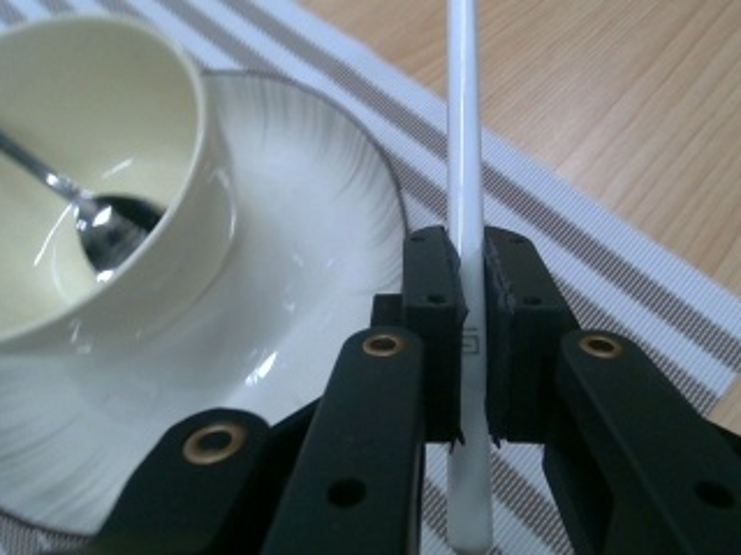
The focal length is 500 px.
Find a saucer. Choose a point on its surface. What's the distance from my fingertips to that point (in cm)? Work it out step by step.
Where the fingertips would meet: pixel (475, 286), depth ≈ 11.2 cm
Saucer: pixel (56, 417), depth ≈ 18.4 cm
Forward = object depth - fingertip depth = 18.4 - 11.2 = 7.2 cm
Right of the fingertips ≈ -14.8 cm
Down from the fingertips ≈ 5.0 cm
Straight-line distance = sqrt(forward^2 + right^2 + down^2) = sqrt(7.2^2 + (-14.8)^2 + 5.0^2) = 17.2 cm
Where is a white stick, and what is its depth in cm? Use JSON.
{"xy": [468, 484], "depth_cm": 9.2}
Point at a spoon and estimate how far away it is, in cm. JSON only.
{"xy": [119, 218], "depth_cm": 18.0}
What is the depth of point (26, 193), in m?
0.198
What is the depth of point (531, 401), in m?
0.086
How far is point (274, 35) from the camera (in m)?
0.265
